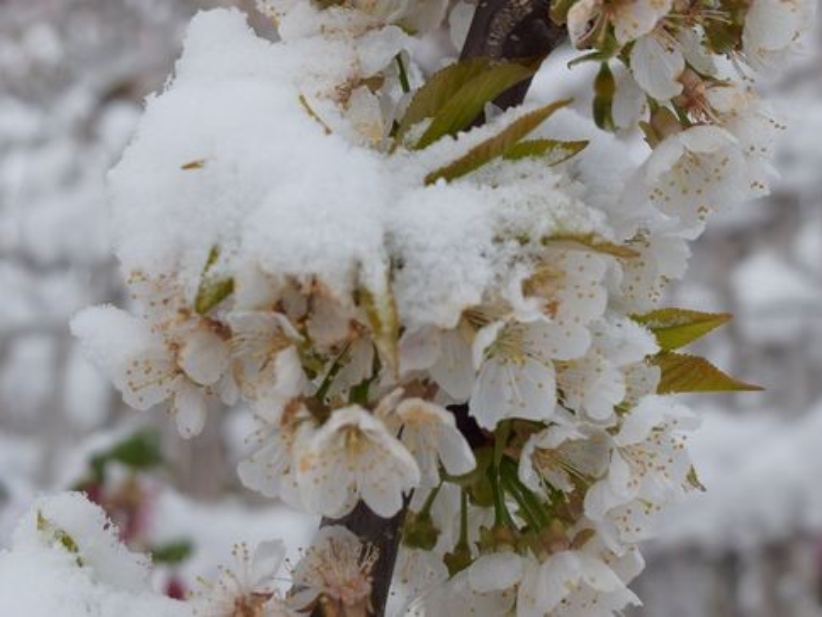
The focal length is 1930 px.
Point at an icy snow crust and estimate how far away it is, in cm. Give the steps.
Location: (311, 181)
Endpoints: (138, 130), (600, 228)
Size in pixels = sqrt((600 - 138)^2 + (228 - 130)^2) = 472 px
Actual size: about 10.6 cm
Distance from the camera = focal length * actual size / size in pixels = 1930 * 10.6 / 472 = 43.3 cm
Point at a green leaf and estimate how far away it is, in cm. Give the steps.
Location: (496, 145)
Endpoints: (428, 184), (569, 101)
Size in pixels = sqrt((569 - 428)^2 + (184 - 101)^2) = 164 px
Actual size: about 3.7 cm
Distance from the camera = focal length * actual size / size in pixels = 1930 * 3.7 / 164 = 43.5 cm
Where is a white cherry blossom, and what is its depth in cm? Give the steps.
Location: (354, 466)
Endpoints: (298, 463), (418, 469)
Size in pixels = sqrt((418 - 298)^2 + (469 - 463)^2) = 120 px
Actual size: about 2.6 cm
Distance from the camera = focal length * actual size / size in pixels = 1930 * 2.6 / 120 = 41.8 cm
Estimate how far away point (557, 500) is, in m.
0.459
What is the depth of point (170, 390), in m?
0.451
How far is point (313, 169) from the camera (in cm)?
43.2
